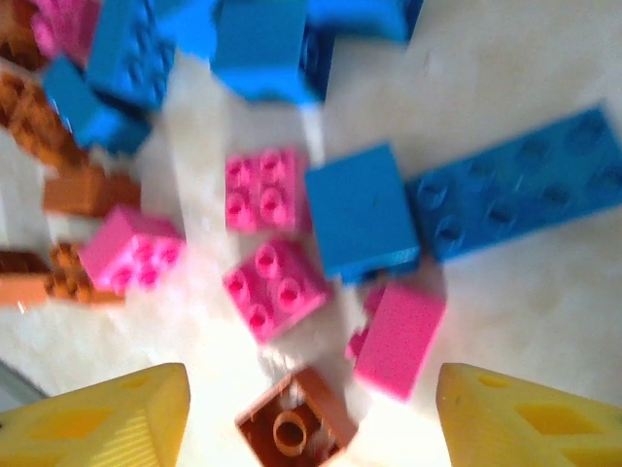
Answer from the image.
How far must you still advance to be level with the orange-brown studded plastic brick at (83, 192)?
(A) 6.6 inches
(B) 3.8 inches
B
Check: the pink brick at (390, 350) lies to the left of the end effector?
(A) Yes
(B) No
B
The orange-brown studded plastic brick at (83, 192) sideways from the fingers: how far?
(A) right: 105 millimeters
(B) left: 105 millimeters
B
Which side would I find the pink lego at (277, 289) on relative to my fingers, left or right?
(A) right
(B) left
B
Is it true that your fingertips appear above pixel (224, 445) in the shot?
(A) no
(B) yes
B
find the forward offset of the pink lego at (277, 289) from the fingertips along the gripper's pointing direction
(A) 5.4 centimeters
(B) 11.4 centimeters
A
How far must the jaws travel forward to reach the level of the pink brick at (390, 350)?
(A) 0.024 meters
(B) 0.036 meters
A
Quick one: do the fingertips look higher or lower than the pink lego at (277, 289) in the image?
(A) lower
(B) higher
A
